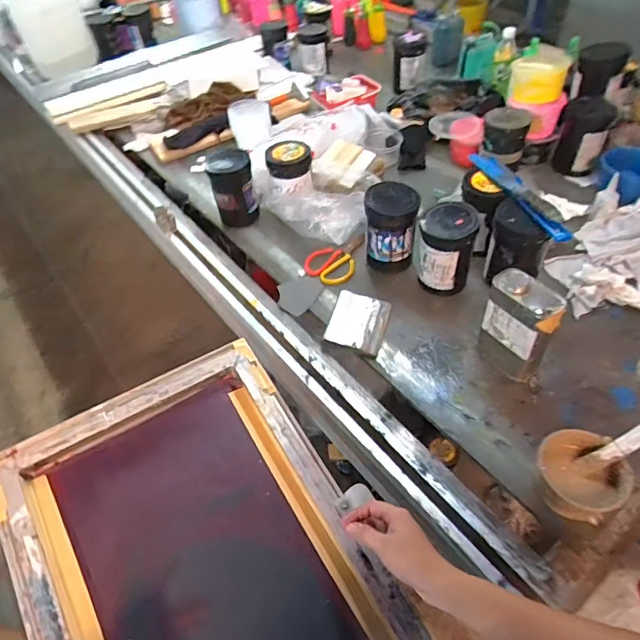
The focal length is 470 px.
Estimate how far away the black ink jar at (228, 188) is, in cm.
115.1
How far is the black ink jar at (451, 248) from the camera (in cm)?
94.6
